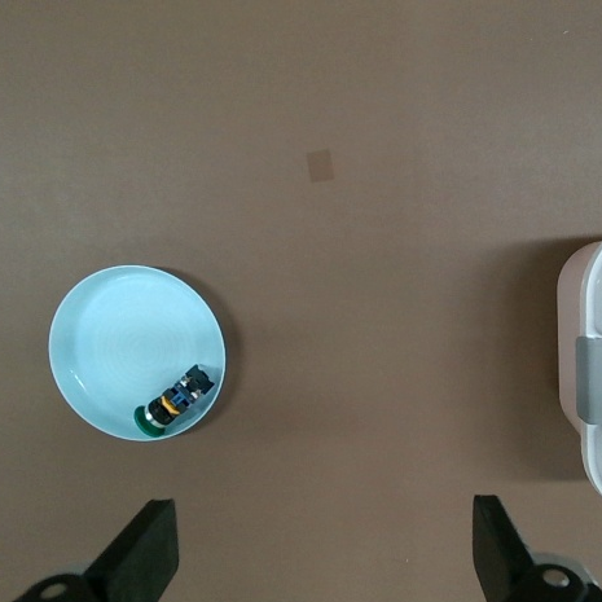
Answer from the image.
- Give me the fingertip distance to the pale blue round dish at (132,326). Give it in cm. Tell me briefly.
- 43.5cm away.
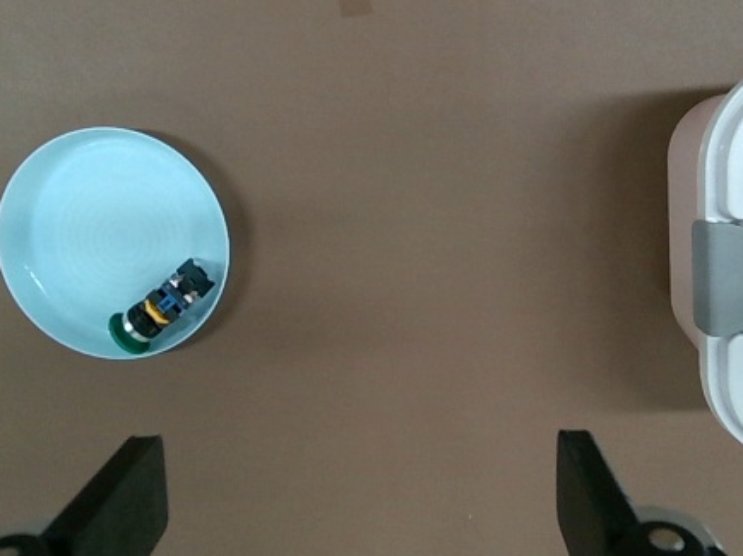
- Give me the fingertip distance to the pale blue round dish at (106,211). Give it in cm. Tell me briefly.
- 43.5cm away.
